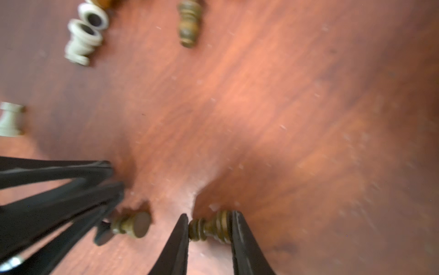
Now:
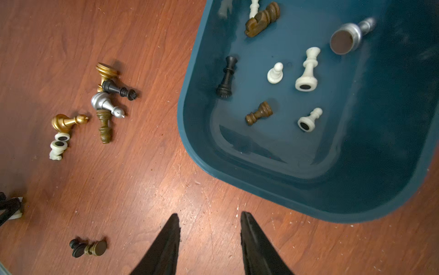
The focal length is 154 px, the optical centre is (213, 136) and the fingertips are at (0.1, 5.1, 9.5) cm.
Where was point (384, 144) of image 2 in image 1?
out of view
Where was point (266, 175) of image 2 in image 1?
out of view
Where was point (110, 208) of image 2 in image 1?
[170, 180]
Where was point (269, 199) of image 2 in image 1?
out of view
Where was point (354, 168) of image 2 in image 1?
out of view
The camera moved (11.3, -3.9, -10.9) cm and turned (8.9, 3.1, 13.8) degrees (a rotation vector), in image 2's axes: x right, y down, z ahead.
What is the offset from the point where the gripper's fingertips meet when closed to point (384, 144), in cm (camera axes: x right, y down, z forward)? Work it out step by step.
Same point in image 1: out of view, so can't triangulate
Depth by eye: about 11.4 cm
Right of the camera = (x - centre x) * depth / focal length = (384 - 213) * 11.4 / 154 = 12.7 cm
Down from the camera = (y - centre y) * depth / focal length = (144 - 136) * 11.4 / 154 = 0.6 cm
From the fingertips = (right, down, depth) - fingertips = (12.7, 0.6, 11.4) - (0.1, 5.1, 9.5) = (12.6, -4.5, 1.9) cm
Would the fingertips close on that exact spot? no
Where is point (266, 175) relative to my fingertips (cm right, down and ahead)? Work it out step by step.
Same point in image 1: out of view, so can't triangulate
Depth by eye: about 15.7 cm
Right of the camera: about 5.4 cm
Down from the camera: about 3.8 cm
From the fingertips = (right, down, depth) - fingertips = (5.4, 3.8, 15.7) - (0.1, 5.1, 9.5) = (5.3, -1.3, 6.2) cm
Would the fingertips close on that exact spot? no
